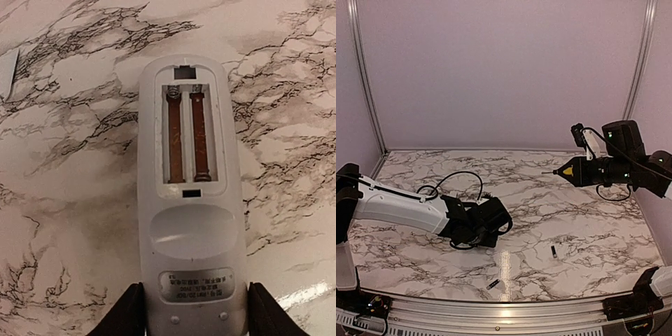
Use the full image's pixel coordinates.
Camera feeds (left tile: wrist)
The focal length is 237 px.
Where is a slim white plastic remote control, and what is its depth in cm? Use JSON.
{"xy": [189, 175], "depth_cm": 9.4}
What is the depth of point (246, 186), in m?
0.144
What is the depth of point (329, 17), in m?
0.178
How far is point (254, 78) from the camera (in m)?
0.159
